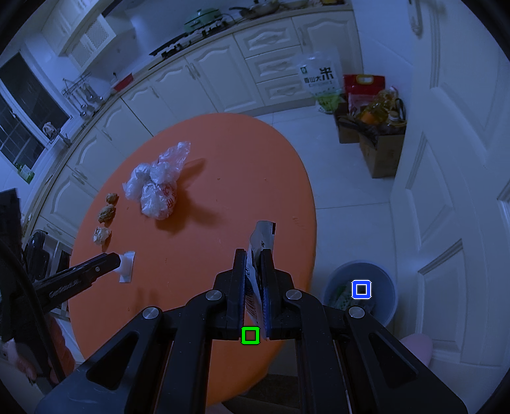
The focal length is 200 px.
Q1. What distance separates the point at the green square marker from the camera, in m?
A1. 0.153 m, roughly.

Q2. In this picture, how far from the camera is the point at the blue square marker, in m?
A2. About 0.664 m.

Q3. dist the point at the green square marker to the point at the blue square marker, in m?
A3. About 0.693 m apart.

